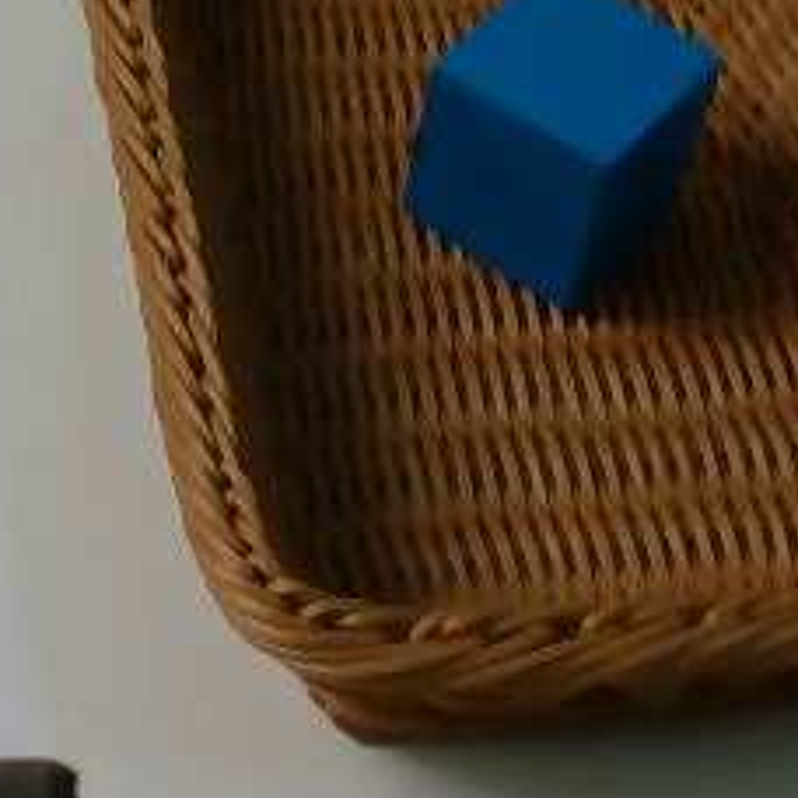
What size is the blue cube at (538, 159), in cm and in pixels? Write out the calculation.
True size ~ 6.8 cm
Edge pixels: (483, 259), (625, 5)
Size in pixels = sqrt((625 - 483)**2 + (259 - 5)**2) = 291 px
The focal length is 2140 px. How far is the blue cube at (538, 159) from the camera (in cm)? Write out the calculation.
Distance from the camera = focal length * true size / size in pixels = 2140 * 6.8 / 291 = 50.0 cm
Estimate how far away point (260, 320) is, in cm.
50.8
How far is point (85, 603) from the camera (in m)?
0.465
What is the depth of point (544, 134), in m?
0.481
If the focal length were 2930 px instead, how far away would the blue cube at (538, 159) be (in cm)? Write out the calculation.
Distance from the camera = focal length * true size / size in pixels = 2930 * 6.8 / 291 = 68.5 cm
